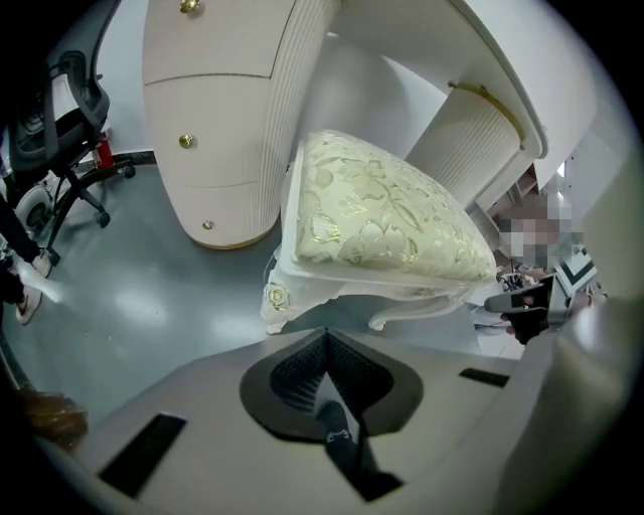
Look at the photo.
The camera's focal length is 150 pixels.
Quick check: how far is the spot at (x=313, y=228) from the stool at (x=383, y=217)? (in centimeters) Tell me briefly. ~4.6 cm
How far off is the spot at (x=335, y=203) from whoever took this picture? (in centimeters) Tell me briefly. The depth is 9.0 cm.
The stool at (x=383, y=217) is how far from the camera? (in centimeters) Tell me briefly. 9.2 cm, roughly.
